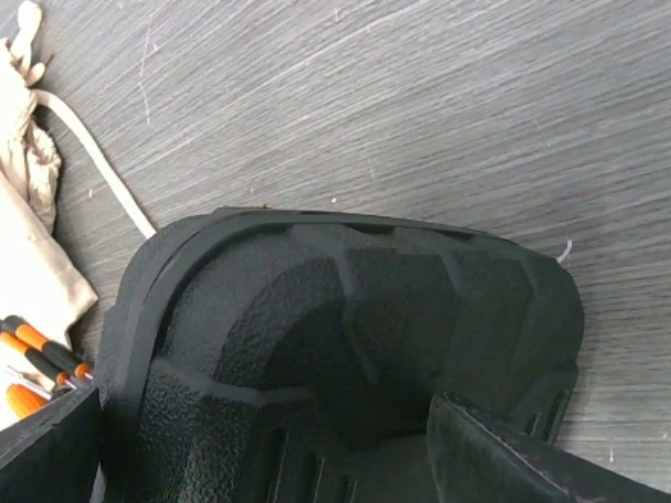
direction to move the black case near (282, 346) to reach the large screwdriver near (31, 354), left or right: left
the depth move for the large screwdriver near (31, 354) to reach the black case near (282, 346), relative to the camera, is closer
